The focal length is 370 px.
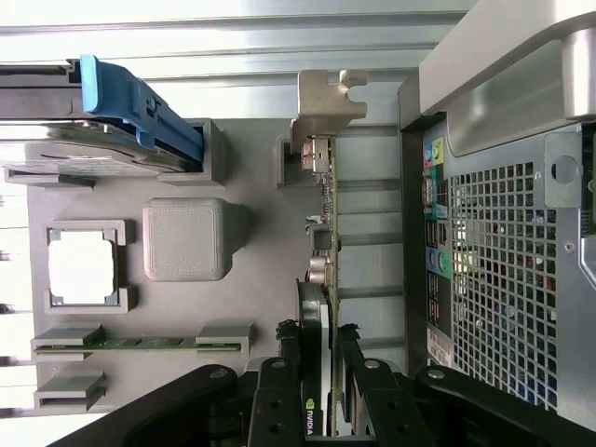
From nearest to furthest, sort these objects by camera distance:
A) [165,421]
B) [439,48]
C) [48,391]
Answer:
1. [165,421]
2. [439,48]
3. [48,391]

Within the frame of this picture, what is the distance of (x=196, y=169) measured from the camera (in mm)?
227

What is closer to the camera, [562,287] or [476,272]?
[562,287]

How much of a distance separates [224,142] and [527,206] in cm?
18.8

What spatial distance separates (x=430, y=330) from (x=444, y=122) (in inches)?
5.44

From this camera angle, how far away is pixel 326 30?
26.3 centimetres

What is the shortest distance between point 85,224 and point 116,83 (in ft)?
0.573

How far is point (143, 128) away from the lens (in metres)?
0.132

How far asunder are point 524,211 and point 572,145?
3.5 centimetres

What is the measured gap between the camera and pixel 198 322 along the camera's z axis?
0.876 ft

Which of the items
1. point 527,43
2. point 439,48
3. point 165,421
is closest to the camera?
point 165,421

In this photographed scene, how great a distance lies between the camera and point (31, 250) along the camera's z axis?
0.853 feet

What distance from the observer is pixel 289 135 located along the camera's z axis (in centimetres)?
26.1

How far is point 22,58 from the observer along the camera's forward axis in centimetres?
26.3

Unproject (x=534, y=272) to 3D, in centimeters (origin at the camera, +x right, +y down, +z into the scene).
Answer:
(9.3, 1.7, 14.2)

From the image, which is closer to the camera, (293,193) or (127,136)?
(127,136)

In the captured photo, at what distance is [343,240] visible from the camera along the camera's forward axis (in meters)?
0.273

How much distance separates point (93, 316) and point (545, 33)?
29.7 centimetres

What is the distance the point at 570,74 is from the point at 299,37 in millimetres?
194

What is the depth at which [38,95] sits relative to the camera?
0.111 metres

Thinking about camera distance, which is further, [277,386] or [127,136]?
[127,136]

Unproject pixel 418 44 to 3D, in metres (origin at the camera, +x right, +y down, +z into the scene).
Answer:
(0.088, -0.134, 0.264)

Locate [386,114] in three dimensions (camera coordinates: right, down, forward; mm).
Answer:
(65, -83, 266)
